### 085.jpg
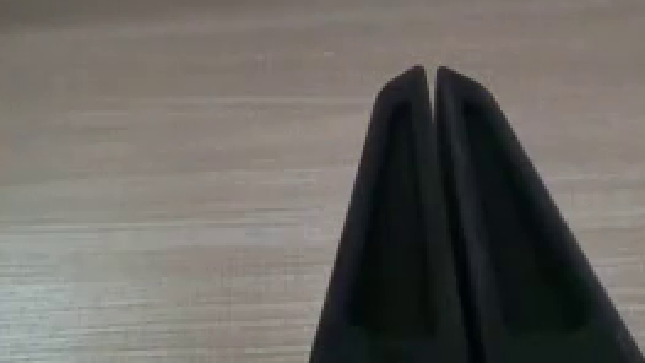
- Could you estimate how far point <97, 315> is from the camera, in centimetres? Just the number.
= 39.3
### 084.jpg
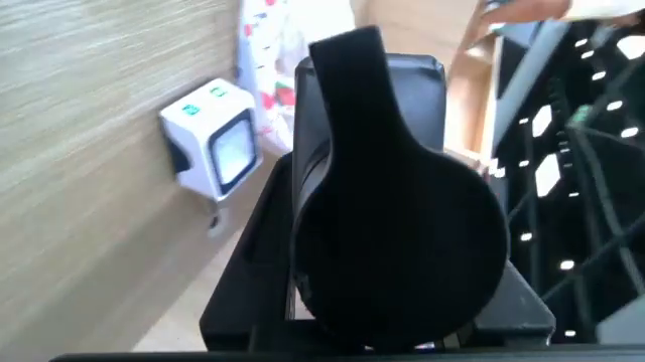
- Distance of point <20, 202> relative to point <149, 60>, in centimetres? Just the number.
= 15.9
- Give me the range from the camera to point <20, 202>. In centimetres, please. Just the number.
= 25.5
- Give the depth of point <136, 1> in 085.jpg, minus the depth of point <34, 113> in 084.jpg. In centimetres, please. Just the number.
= 23.2
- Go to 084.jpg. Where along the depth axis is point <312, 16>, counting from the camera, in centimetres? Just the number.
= 39.8
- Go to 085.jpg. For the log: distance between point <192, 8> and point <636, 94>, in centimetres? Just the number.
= 25.3
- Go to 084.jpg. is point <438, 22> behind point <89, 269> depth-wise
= yes
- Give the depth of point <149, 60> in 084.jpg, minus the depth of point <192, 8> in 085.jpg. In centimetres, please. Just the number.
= -15.6
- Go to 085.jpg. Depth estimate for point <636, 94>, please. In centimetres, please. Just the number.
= 42.2
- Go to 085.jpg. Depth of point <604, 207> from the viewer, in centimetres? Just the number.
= 39.7
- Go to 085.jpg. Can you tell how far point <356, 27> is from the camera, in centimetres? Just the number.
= 45.1
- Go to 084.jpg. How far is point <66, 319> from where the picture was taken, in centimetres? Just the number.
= 34.8
